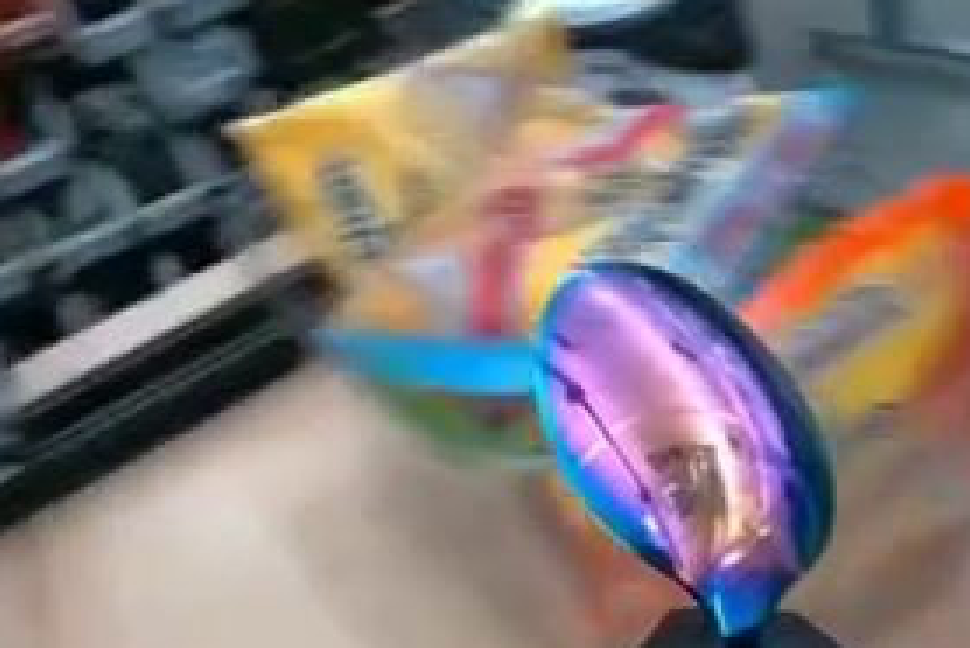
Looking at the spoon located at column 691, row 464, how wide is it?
2.6 cm.
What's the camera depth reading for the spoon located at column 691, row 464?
11.2 cm.
